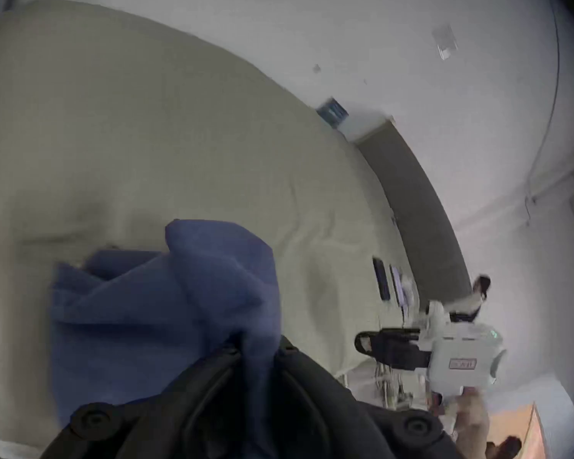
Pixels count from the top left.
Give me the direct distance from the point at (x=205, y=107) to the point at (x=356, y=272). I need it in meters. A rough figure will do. about 0.56 metres
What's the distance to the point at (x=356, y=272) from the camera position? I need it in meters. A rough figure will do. about 0.57 metres
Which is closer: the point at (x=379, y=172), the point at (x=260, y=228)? the point at (x=260, y=228)
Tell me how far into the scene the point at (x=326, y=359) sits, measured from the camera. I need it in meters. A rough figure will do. about 0.36 metres
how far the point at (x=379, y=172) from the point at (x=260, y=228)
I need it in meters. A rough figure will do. about 1.08 metres
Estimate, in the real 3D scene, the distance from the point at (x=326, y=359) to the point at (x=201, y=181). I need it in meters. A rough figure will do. about 0.38 metres
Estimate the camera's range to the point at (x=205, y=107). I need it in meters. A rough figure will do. about 0.41 metres
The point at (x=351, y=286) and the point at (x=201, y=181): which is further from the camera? the point at (x=351, y=286)
